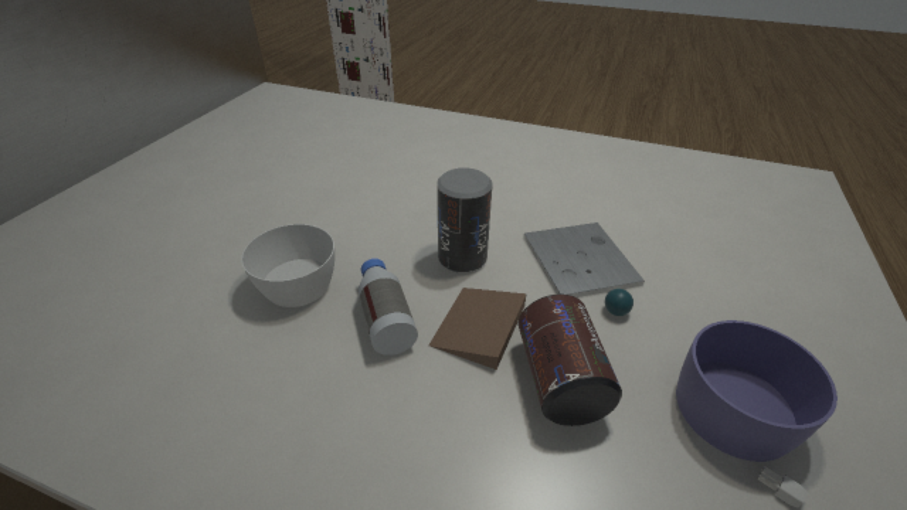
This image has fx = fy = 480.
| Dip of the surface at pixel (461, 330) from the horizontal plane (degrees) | 15 |
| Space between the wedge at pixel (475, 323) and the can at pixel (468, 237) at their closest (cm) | 2.4 |
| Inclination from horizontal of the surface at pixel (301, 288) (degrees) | 79 |
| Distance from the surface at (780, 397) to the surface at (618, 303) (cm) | 17.5 |
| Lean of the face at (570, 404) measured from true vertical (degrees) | 0 |
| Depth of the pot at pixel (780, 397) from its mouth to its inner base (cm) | 5.8 |
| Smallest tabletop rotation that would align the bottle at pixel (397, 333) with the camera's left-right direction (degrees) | 71 |
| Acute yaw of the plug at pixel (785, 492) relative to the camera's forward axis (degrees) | 46 |
